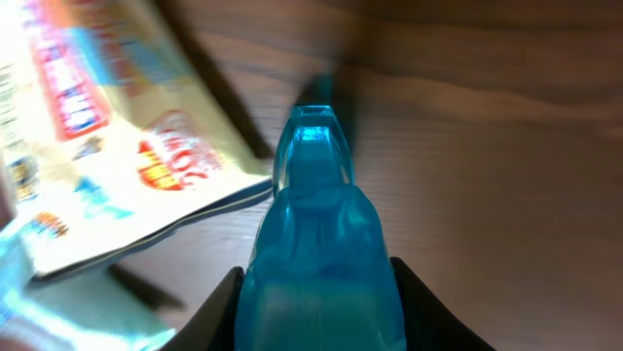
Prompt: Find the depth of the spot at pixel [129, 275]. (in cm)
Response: Looks like 22.2 centimetres.

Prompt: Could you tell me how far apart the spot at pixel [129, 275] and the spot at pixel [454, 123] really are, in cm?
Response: Approximately 23.6 centimetres.

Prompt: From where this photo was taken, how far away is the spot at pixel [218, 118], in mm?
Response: Around 158 millimetres.

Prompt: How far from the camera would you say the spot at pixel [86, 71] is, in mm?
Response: About 118 millimetres.

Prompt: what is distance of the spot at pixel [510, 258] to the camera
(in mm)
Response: About 211 millimetres.

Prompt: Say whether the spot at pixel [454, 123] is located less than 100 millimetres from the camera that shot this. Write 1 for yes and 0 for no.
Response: 0

